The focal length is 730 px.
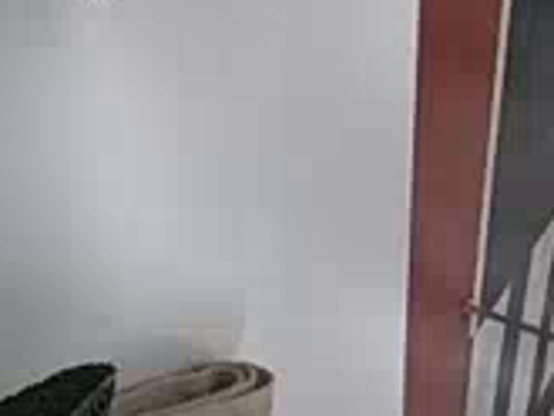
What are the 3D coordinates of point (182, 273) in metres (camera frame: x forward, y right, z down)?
(0.370, -0.044, 0.032)

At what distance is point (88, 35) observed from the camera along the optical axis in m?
0.284

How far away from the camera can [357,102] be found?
459mm

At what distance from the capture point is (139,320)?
355mm

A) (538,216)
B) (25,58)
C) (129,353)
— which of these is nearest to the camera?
(25,58)

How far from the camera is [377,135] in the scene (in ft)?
1.622

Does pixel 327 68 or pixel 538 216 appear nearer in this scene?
pixel 327 68

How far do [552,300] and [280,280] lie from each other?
17.040ft

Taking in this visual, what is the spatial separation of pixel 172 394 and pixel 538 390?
6.040m

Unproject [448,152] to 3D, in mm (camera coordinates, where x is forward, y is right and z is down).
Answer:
(2899, 701, -226)

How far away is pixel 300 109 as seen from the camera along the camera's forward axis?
0.410 m

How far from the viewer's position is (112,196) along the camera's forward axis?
1.042 ft

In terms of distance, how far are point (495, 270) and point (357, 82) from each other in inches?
139.39

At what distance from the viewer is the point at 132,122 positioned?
0.314 meters

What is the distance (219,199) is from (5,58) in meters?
0.141

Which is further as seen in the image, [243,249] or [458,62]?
[458,62]

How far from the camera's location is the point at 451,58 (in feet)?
8.702

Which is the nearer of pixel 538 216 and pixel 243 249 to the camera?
pixel 243 249

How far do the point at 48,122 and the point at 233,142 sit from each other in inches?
4.29

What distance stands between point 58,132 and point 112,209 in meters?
0.046

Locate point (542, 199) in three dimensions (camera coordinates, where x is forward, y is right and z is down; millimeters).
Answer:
(4200, 1599, -48)

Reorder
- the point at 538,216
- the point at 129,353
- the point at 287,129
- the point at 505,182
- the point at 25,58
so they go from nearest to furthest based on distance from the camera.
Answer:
the point at 25,58, the point at 129,353, the point at 287,129, the point at 505,182, the point at 538,216

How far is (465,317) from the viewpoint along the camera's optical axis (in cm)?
368.9
